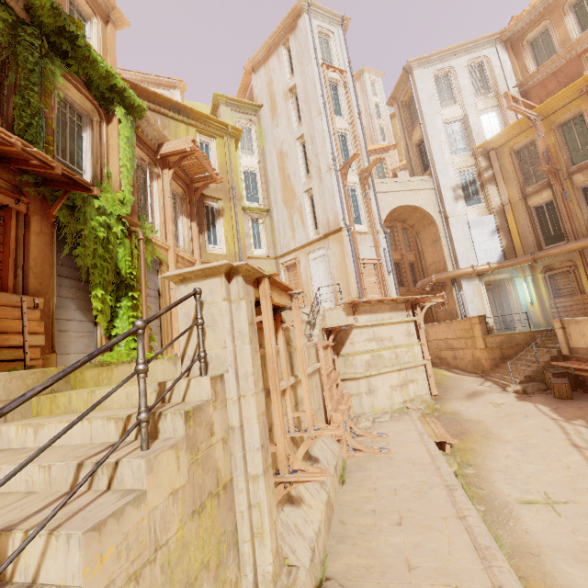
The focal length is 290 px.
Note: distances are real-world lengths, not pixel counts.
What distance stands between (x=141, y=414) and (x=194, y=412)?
52 cm

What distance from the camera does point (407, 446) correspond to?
914 centimetres

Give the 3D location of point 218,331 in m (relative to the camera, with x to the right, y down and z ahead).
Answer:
(-0.88, 0.43, 3.42)

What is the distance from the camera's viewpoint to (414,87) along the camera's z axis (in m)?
21.7

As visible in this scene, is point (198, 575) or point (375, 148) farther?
point (375, 148)

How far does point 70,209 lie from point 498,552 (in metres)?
11.0

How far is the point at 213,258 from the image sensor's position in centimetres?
1506

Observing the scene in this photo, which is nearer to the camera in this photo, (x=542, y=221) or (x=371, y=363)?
(x=371, y=363)

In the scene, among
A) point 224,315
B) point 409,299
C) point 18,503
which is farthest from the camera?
point 409,299

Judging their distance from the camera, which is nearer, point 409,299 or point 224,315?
point 224,315

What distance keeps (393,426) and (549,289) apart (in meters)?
13.5

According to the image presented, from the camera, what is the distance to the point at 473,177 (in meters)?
20.2

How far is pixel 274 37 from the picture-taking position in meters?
21.4

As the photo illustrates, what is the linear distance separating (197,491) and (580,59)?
27.6 metres

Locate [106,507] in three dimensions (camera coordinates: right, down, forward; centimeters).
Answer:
(-116, 131, 181)

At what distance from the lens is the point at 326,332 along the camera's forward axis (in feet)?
39.3

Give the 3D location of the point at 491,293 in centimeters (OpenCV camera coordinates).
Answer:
(1400, -3, 2089)

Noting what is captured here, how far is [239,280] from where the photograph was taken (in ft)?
11.8

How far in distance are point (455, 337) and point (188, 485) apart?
20.0 m

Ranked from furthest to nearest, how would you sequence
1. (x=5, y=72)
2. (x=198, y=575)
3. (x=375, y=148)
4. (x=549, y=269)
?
1. (x=375, y=148)
2. (x=549, y=269)
3. (x=5, y=72)
4. (x=198, y=575)

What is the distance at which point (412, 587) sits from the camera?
13.5 ft

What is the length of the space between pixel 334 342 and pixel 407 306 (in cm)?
482

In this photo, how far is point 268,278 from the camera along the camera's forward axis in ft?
13.7
